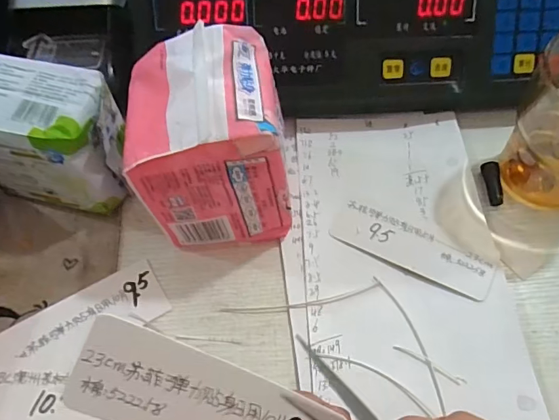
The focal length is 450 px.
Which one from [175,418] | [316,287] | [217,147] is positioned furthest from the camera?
[316,287]

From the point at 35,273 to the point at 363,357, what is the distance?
9.09 inches

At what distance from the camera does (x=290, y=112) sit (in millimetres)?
367

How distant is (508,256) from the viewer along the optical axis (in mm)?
318

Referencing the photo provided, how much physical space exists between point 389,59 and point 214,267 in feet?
0.69

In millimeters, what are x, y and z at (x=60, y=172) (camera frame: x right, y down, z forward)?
(-142, -24, 293)

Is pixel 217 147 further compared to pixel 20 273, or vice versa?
pixel 20 273

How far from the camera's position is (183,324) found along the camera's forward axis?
296 mm

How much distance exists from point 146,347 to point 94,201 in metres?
0.17

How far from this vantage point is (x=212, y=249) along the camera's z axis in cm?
32.6

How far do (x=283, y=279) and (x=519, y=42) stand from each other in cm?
26.1

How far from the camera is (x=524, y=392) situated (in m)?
0.27

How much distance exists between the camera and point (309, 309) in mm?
300

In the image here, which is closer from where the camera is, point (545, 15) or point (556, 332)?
point (556, 332)

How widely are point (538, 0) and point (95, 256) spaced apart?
385mm

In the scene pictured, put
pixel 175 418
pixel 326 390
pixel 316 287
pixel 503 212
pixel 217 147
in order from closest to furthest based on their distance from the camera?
pixel 175 418
pixel 217 147
pixel 326 390
pixel 316 287
pixel 503 212

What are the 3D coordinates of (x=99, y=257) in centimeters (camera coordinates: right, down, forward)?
(-12.9, 3.4, 32.2)

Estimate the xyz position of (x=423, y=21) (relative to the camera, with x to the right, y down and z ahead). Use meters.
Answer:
(0.111, -0.145, 0.348)

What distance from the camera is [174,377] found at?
180mm

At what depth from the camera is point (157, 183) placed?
26.2 cm

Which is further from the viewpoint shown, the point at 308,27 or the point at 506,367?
the point at 308,27

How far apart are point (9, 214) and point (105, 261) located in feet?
0.30

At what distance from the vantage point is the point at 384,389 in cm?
27.1
